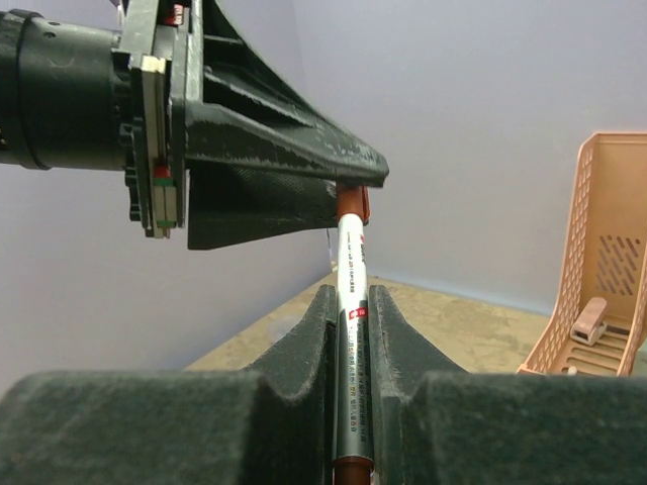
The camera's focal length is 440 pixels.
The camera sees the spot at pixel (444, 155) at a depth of 68 cm.
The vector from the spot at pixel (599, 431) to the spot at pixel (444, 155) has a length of 69 cm.
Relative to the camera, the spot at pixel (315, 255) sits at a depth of 91 cm.
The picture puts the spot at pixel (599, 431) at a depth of 3 cm.
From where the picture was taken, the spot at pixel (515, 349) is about 58 cm away.
